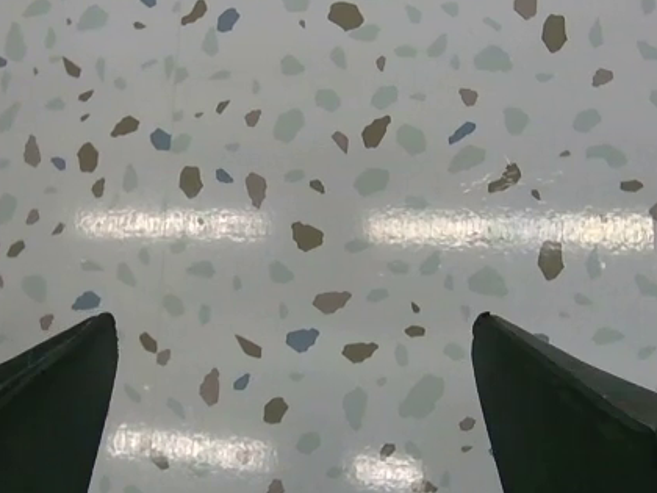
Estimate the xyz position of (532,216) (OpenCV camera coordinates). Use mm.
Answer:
(105, -15, 322)

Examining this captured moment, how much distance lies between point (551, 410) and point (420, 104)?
256 mm

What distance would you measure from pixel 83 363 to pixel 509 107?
0.889 feet

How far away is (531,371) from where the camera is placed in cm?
11.5

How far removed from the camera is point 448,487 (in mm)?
316

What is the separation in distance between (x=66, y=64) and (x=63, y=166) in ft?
0.216

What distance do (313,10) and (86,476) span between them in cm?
29.9

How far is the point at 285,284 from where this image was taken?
1.124 ft

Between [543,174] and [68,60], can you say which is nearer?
[543,174]

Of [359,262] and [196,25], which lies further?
[196,25]

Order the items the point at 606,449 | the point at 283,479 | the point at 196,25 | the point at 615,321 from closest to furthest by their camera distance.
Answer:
the point at 606,449 → the point at 615,321 → the point at 283,479 → the point at 196,25

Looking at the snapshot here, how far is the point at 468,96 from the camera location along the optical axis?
0.335m

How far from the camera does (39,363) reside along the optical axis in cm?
10.5

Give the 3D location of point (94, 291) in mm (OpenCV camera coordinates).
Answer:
(-141, 27, 364)

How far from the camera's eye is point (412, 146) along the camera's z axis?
1.107 ft

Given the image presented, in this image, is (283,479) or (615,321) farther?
(283,479)

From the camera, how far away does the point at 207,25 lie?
368mm

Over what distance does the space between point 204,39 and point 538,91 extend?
193 mm

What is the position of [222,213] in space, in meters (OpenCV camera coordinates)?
(-0.061, -0.019, 0.354)

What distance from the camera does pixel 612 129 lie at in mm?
319

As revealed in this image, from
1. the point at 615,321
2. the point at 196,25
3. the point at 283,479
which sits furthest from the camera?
the point at 196,25

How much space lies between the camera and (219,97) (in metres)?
0.361

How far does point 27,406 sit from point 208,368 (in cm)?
25.2
